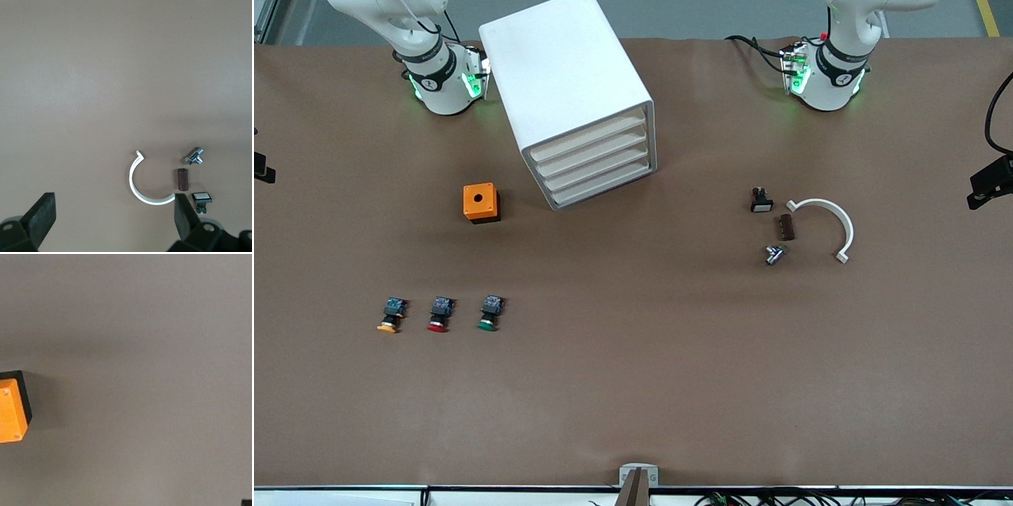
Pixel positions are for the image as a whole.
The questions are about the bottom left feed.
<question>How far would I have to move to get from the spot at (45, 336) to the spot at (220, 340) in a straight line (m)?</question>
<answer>That's roughly 0.239 m.</answer>
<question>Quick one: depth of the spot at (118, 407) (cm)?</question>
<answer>Maybe 64.8 cm.</answer>
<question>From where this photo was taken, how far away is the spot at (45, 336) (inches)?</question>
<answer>About 24.0 in from the camera.</answer>
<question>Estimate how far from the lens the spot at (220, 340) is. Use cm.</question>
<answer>Approximately 60.3 cm.</answer>
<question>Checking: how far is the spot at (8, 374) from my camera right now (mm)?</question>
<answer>It's roughly 627 mm from the lens.</answer>
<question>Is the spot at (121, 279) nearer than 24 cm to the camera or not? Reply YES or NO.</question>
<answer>NO</answer>
